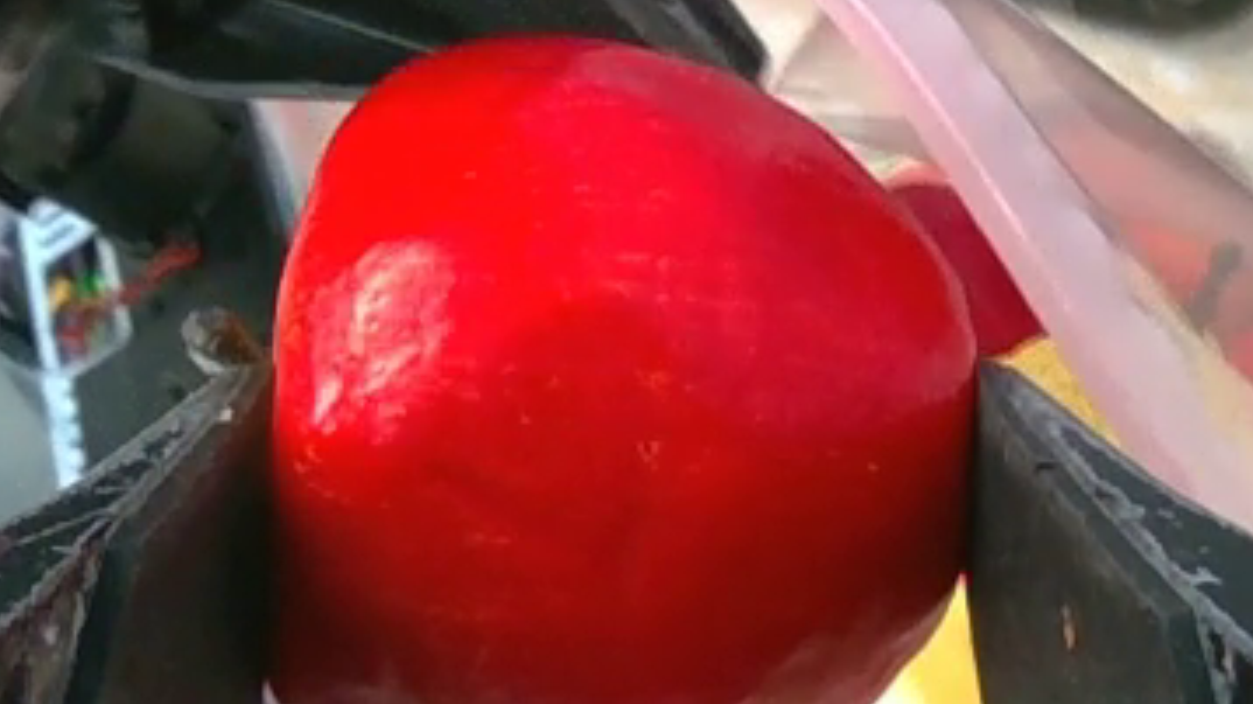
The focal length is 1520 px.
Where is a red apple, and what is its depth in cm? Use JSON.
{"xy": [624, 334], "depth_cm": 11.9}
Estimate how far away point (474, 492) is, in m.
0.116
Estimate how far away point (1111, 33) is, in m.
0.464
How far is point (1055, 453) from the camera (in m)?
0.118
